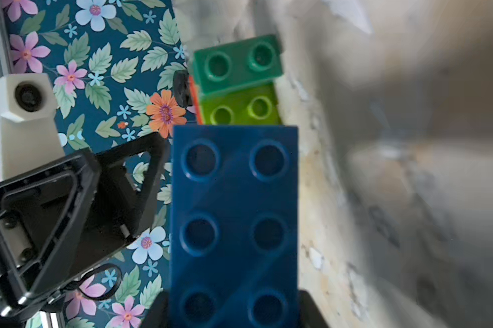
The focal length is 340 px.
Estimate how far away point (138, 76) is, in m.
0.791
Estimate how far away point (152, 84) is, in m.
0.795
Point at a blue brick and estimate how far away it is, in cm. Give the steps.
Location: (233, 265)
Endpoints: (170, 266), (297, 266)
Apparent span = 297 - 170 = 127 px
True span: about 3.0 cm
Distance = focal length * true span / apparent span = 340 * 3.0 / 127 = 8.0 cm
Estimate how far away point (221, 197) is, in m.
0.080
